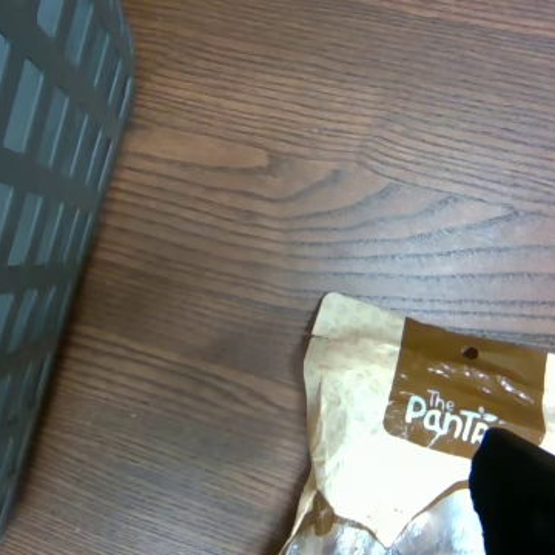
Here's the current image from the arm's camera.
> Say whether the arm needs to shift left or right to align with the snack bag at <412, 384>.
right
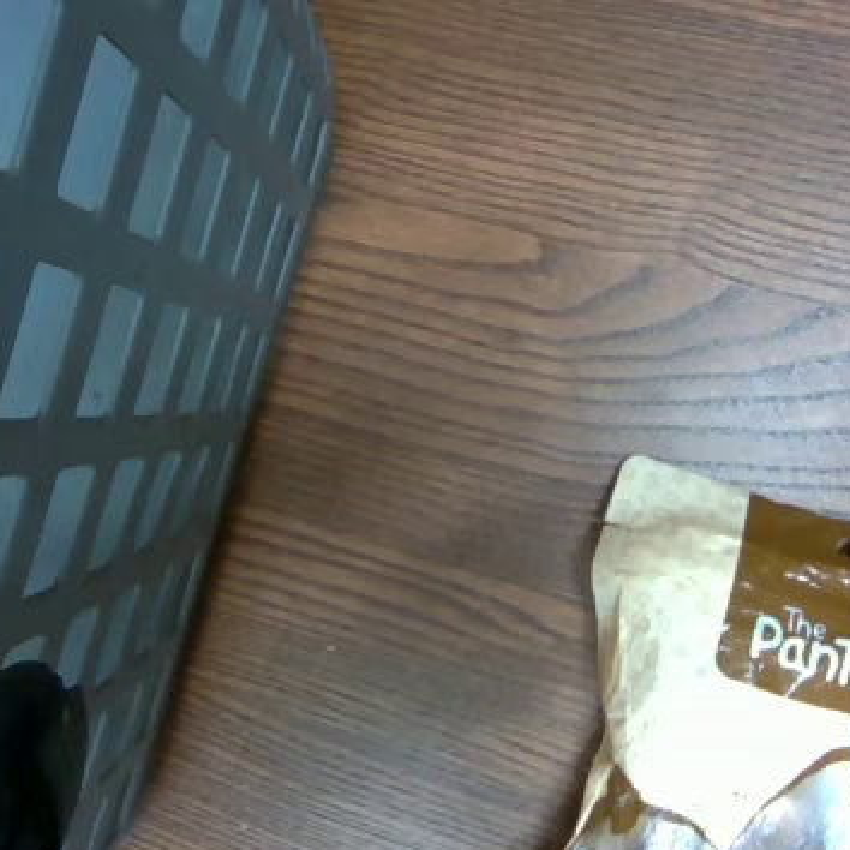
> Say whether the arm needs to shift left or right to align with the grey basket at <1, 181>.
left
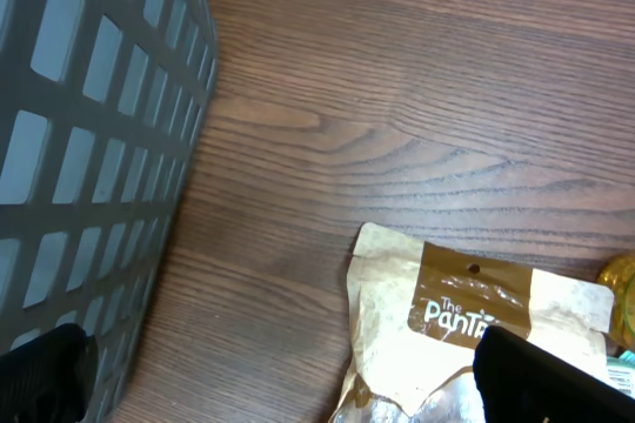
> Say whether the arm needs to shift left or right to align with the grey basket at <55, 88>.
left
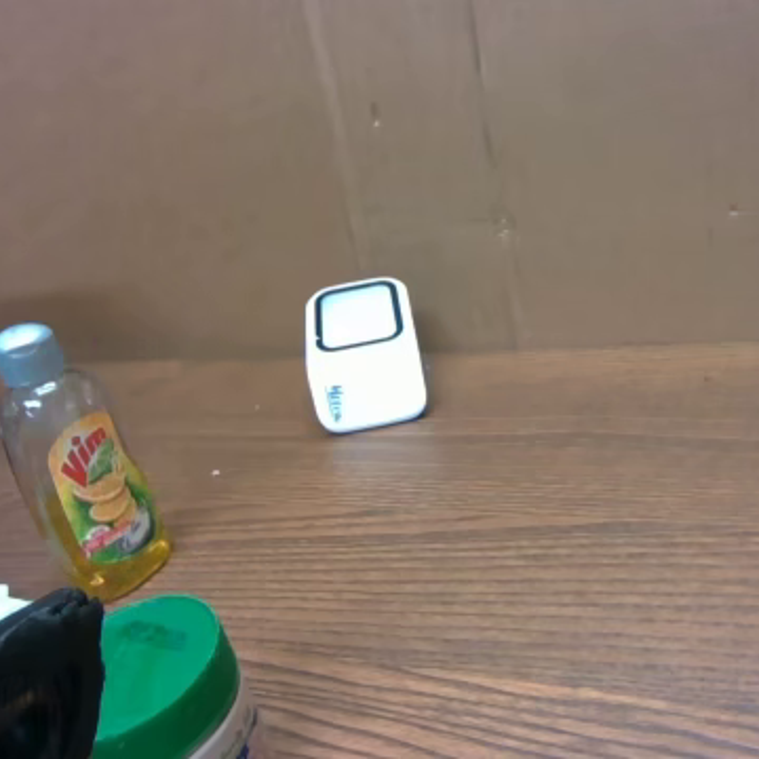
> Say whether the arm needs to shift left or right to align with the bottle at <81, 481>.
left
